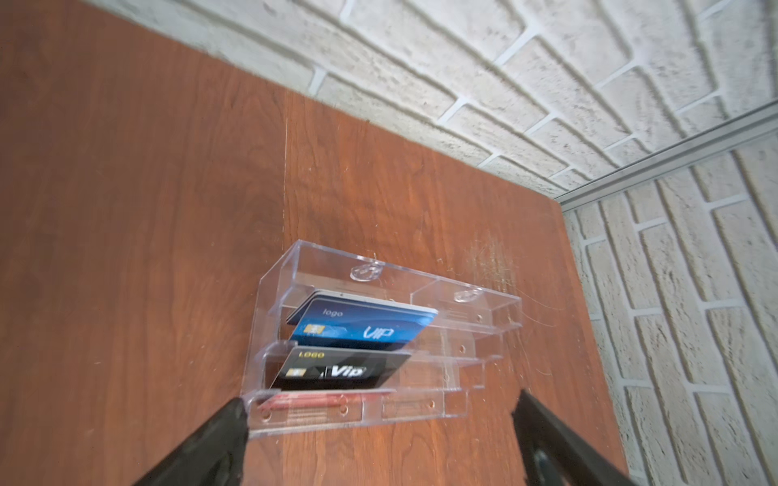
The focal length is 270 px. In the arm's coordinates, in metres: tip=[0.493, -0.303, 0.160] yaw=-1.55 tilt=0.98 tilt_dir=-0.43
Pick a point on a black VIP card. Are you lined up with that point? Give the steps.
Black VIP card: at (317, 368)
Spot straight below the gripper: (292, 386)
Error right in the image ≈ 0.010 m
Error up in the image ≈ 0.010 m
Image right, in the arm's axes = (cos(yaw), sin(yaw)) = (cos(-1.55), sin(-1.55)) = (0.021, -1.000)
Image up, in the arm's axes = (-sin(yaw), cos(yaw)) = (1.000, 0.021)
Move = error right · image right + error up · image up = 0.010 · (0.021, -1.000) + 0.010 · (1.000, 0.021) = (0.010, -0.010) m
Target = tip + move = (0.493, -0.303) + (0.010, -0.010) = (0.503, -0.313) m
Length of the move = √(0.010² + (-0.010)²) = 0.014 m
Lined up (within 0.02 m)? 0.014 < 0.02, so yes
